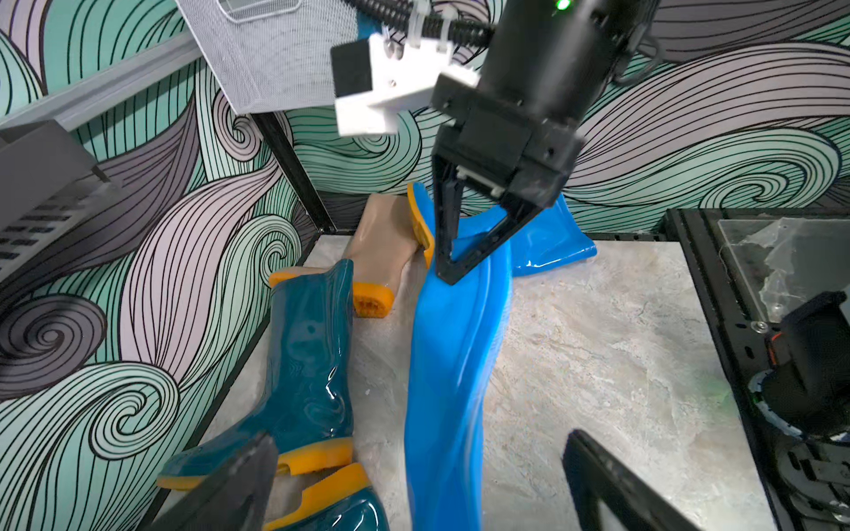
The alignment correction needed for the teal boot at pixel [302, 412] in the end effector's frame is 151 mm to the left and 239 mm down.
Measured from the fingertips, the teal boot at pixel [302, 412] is 350 mm away.
